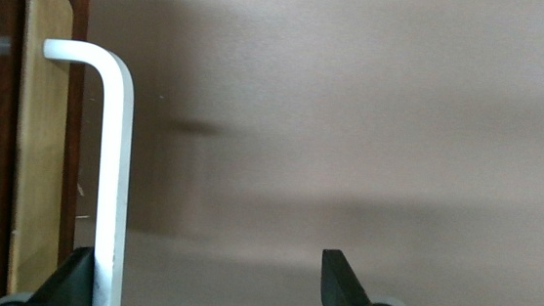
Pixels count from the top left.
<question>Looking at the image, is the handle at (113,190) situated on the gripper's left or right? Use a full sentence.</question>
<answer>In the photo, the handle at (113,190) is found to the left of the gripper.</answer>
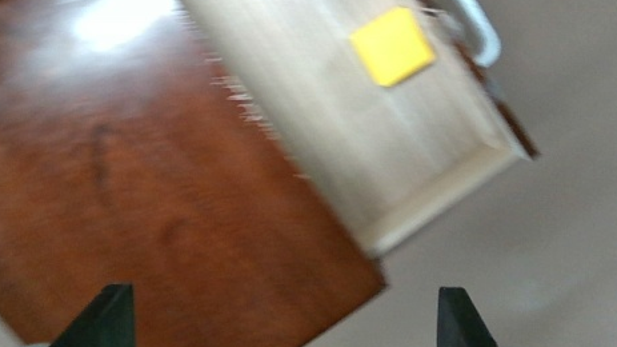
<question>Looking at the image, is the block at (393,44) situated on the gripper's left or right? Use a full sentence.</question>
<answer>In the photo, the block at (393,44) is found to the right of the gripper.</answer>
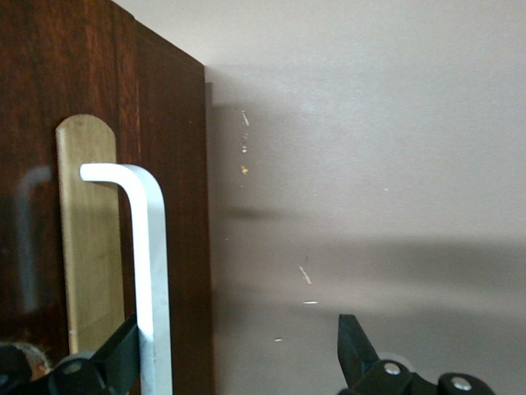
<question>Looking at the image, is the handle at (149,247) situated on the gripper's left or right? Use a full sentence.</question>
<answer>In the photo, the handle at (149,247) is found to the left of the gripper.</answer>
